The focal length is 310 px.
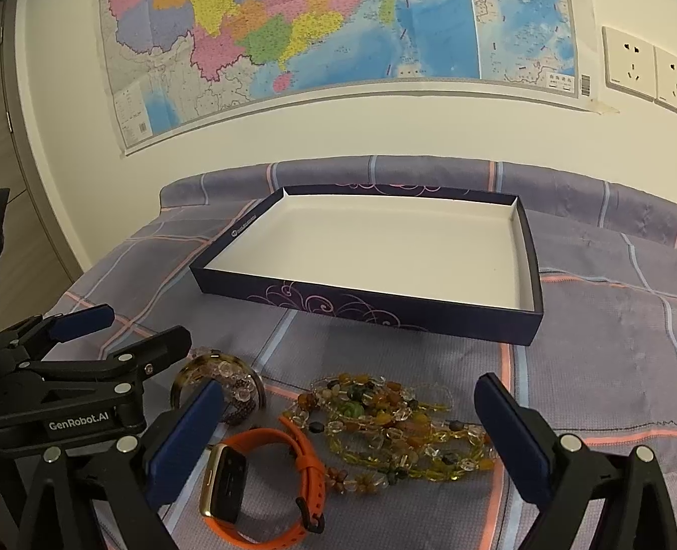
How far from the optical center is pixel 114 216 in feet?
2.587

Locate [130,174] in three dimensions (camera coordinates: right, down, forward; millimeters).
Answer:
(-548, -273, 645)

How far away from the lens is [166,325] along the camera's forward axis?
25.7 centimetres

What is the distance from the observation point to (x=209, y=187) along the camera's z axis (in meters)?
0.537

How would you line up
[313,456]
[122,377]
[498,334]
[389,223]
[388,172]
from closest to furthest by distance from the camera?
1. [122,377]
2. [313,456]
3. [498,334]
4. [389,223]
5. [388,172]

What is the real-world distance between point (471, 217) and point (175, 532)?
15.00 inches

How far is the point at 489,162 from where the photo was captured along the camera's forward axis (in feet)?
1.155

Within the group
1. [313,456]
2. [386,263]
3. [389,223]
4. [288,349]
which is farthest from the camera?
[389,223]

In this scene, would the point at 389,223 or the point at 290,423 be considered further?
the point at 389,223

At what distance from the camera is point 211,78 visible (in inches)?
16.67

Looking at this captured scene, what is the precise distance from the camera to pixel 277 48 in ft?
1.186

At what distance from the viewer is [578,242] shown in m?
0.249

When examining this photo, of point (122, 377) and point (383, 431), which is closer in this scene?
point (122, 377)

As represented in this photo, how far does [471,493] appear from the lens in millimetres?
112

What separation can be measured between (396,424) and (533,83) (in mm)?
405

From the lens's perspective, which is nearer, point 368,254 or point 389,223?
point 368,254

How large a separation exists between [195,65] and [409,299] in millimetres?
544

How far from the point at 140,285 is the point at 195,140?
33.9 centimetres

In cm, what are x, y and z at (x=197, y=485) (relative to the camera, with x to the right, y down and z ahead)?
(-8.4, 12.1, 13.4)

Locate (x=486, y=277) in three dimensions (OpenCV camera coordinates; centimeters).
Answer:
(12.5, 0.1, 23.9)

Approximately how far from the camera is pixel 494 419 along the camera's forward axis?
0.083 metres

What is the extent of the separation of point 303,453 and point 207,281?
198 millimetres

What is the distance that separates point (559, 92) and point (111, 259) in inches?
27.02
